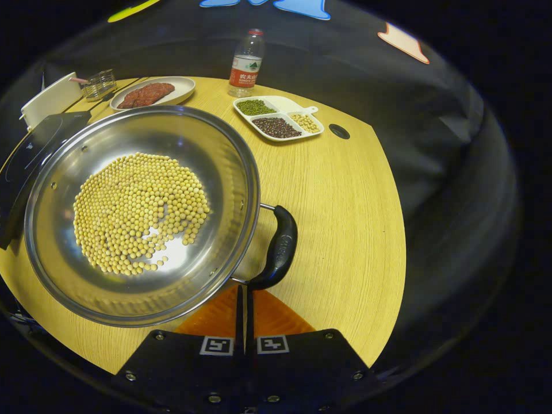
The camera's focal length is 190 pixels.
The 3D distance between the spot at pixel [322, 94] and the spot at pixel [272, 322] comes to 577 millimeters.
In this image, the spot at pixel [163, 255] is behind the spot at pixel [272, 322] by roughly 64 millimeters.
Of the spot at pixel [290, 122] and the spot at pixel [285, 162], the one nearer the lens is the spot at pixel [285, 162].
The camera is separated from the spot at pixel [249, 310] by 100 millimeters.
